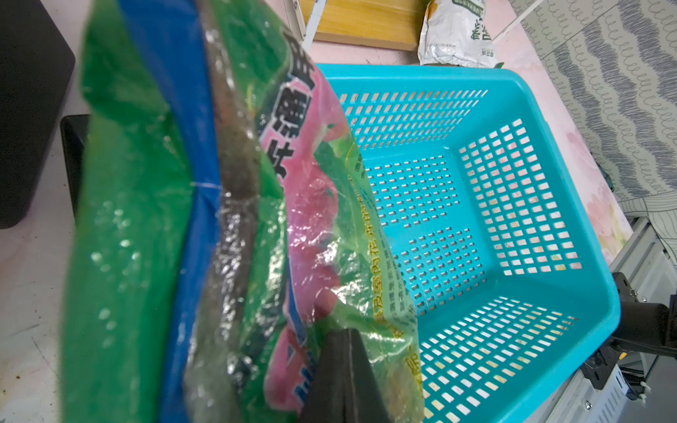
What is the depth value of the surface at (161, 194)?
0.064m
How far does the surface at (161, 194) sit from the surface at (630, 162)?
0.815m
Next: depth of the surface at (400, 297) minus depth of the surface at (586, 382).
-0.227m
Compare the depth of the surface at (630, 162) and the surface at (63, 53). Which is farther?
the surface at (630, 162)
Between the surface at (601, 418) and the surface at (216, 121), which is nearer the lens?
the surface at (216, 121)
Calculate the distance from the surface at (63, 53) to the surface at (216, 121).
0.245m
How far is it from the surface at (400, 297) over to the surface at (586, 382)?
0.423m
